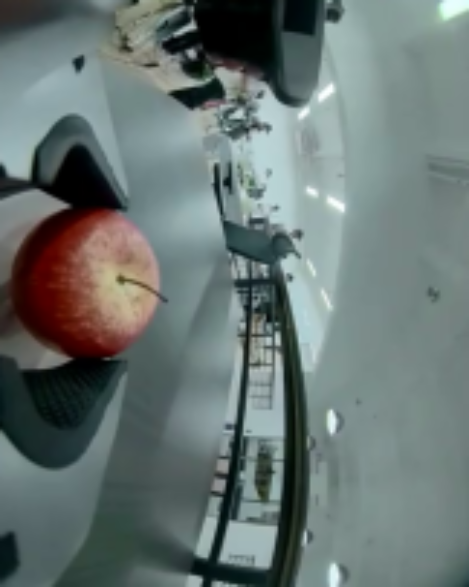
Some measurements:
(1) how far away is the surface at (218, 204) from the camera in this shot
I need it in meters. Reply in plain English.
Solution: Maybe 0.788 m.
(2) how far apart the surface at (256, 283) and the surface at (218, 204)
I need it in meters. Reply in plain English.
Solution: Best guess: 0.633 m.
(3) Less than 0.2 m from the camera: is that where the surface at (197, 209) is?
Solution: No.
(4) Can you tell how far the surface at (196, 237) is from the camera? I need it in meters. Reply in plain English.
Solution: I'd say 0.379 m.
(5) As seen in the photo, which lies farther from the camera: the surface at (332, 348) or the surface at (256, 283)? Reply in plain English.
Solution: The surface at (332, 348) sits farther back.
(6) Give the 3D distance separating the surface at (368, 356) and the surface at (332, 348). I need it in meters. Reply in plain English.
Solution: approx 0.811 m
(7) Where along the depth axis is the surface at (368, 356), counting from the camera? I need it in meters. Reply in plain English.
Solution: Maybe 3.355 m.
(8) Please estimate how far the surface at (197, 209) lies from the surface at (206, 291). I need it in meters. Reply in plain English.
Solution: My estimate is 0.201 m.
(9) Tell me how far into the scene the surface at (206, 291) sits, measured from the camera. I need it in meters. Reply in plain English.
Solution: It's about 0.426 m away.
